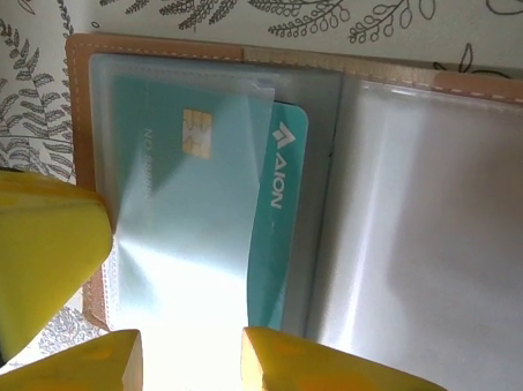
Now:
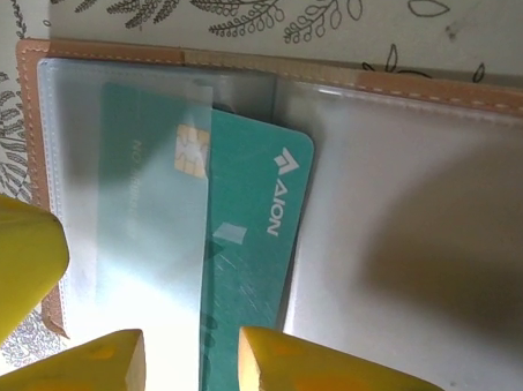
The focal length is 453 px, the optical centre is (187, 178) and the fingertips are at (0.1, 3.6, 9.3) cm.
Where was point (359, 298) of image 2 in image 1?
[424, 301]
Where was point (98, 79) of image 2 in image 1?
[151, 76]
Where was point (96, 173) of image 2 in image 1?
[148, 174]
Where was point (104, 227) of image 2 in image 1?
[151, 226]
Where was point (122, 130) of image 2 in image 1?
[174, 130]
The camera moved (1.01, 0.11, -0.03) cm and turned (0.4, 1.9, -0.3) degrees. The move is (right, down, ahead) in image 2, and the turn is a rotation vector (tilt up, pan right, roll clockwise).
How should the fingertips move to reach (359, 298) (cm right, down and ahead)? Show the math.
Match in image 1: (424, 301)
Lens distortion: small
Without the rotation = (424, 301) rotated by (-0.4, -1.9, 0.3) degrees = (405, 304)
Shift in x = 405 - 359 = 46 px
Pixels from centre = 405 - 187 = 218 px
Depth = (focal length × move right - pixels from centre × move ahead) / shift = (453 × 1.01 - 218 × (-0.03)) / 46 = (457.53 - (-6.54)) / 46 = 464.07 / 46 = 10.1 cm
Right of the camera = (x - centre x) × depth / focal length = (359 - 187) × 10.1 / 453 = 3.8 cm
Down from the camera = (y - centre y) × depth / focal length = (298 - 178) × 10.1 / 453 = 2.7 cm
From the fingertips = (right, down, depth) - fingertips = (3.8, 2.7, 10.1) - (0.1, 3.6, 9.3) = (3.7, -0.9, 0.8) cm
Between the fingers? maybe
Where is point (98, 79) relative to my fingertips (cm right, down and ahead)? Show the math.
Match in image 1: (151, 76)
Lens distortion: small
Without the rotation = (151, 76) rotated by (-0.4, -1.9, 0.3) degrees = (136, 79)
Shift in x = 136 - 98 = 38 px
Pixels from centre = 136 - 187 = -51 px
Depth = (focal length × move right - pixels from centre × move ahead) / shift = (453 × 1.01 - (-51) × (-0.03)) / 38 = (457.53 - 1.53) / 38 = 456 / 38 = 12.0 cm
Right of the camera = (x - centre x) × depth / focal length = (98 - 187) × 12.0 / 453 = -2.4 cm
Down from the camera = (y - centre y) × depth / focal length = (79 - 178) × 12.0 / 453 = -2.6 cm
From the fingertips = (right, down, depth) - fingertips = (-2.4, -2.6, 12.0) - (0.1, 3.6, 9.3) = (-2.5, -6.2, 2.7) cm
Between the fingers? no
